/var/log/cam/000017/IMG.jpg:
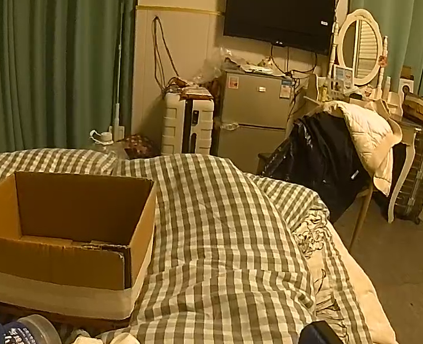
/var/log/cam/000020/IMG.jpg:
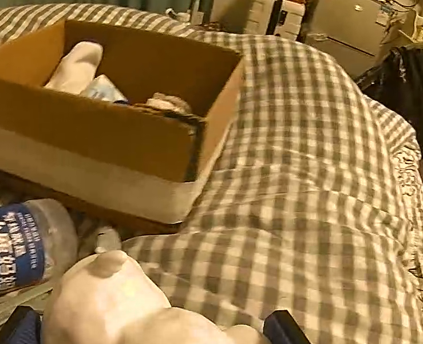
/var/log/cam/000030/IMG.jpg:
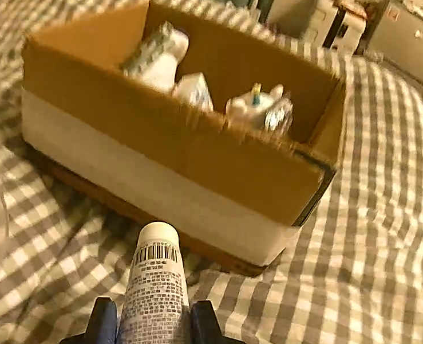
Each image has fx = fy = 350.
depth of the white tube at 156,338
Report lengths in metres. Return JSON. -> {"estimate_m": 0.09}
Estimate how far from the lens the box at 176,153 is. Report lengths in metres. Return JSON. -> {"estimate_m": 0.20}
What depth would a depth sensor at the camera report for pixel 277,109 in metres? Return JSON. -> {"estimate_m": 0.28}
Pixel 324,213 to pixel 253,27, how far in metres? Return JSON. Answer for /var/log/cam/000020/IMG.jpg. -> {"estimate_m": 1.62}
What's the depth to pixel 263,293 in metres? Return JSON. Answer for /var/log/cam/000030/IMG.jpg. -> {"estimate_m": 0.21}
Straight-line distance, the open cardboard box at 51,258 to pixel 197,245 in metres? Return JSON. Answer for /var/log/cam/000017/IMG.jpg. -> {"estimate_m": 0.22}
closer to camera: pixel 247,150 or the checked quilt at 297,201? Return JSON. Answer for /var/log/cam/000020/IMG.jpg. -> {"estimate": "checked quilt at 297,201"}
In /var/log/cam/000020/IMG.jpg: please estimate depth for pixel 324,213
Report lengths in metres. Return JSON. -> {"estimate_m": 0.28}
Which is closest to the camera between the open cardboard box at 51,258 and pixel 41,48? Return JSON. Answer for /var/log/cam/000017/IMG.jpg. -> {"estimate": "open cardboard box at 51,258"}
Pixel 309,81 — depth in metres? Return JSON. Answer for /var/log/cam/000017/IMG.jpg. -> {"estimate_m": 2.29}
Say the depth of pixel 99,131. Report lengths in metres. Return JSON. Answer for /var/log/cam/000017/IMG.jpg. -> {"estimate_m": 2.38}
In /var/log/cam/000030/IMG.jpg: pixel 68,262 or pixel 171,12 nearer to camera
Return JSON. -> {"estimate": "pixel 68,262"}
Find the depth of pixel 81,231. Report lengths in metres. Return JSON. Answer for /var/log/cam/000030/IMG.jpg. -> {"estimate_m": 0.24}
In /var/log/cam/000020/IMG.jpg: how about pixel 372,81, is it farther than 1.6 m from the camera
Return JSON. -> {"estimate": false}
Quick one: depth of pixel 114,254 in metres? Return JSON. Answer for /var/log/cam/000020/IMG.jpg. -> {"estimate_m": 0.10}
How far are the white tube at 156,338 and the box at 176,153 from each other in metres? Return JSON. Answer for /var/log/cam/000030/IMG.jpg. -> {"estimate_m": 0.12}
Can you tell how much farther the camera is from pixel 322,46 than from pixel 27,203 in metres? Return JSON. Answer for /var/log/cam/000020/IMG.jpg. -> {"estimate_m": 1.51}
